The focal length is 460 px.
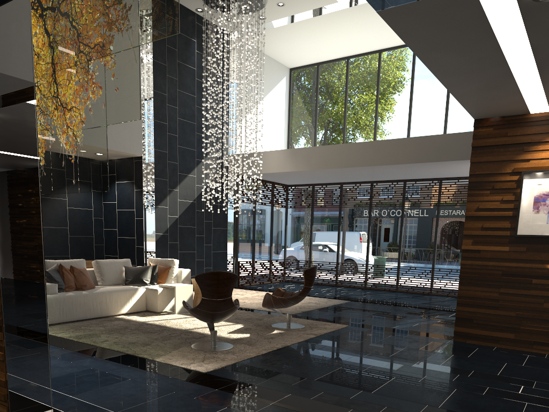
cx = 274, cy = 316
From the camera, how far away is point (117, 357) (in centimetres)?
489

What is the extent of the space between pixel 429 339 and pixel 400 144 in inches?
186

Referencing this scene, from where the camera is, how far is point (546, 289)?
5.52 m

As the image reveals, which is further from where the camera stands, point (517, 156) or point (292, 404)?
point (517, 156)

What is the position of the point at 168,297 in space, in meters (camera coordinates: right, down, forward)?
(-1.77, -0.33, 7.68)

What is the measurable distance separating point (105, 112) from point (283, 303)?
11.1 feet

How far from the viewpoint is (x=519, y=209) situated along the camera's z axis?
5515mm

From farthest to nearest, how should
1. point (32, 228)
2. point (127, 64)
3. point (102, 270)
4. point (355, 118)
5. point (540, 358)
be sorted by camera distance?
point (355, 118) > point (102, 270) > point (540, 358) > point (127, 64) > point (32, 228)

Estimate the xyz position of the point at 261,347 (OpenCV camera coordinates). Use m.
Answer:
(-0.15, 0.36, 5.46)

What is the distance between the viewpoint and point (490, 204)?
573cm

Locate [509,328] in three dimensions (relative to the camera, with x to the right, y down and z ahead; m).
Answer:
(2.93, 0.14, 5.78)

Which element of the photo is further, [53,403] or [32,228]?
[53,403]

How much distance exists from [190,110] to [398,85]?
203 inches

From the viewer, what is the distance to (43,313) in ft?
10.8

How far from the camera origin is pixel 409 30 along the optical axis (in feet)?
11.0

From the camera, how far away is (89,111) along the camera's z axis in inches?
165

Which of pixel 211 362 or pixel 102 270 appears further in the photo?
pixel 102 270

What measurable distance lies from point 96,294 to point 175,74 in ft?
17.7

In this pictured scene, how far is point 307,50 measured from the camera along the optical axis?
11.6 metres

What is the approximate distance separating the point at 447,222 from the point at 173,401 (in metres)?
9.36

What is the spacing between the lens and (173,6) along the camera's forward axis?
11.5ft

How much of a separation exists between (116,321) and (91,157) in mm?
3060

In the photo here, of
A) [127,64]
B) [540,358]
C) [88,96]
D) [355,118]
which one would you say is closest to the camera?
[127,64]
